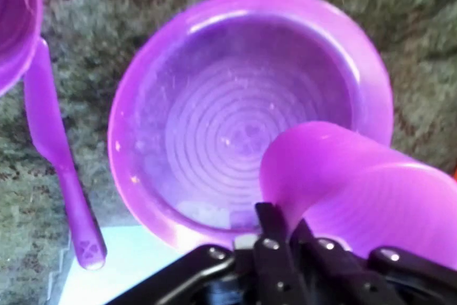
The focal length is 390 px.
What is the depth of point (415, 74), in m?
0.261
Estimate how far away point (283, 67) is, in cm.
24.8
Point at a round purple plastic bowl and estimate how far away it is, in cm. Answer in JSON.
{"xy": [260, 64], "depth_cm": 24.6}
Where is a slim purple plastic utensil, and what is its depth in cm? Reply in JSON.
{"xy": [44, 118], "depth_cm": 25.3}
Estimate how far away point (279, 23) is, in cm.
23.4
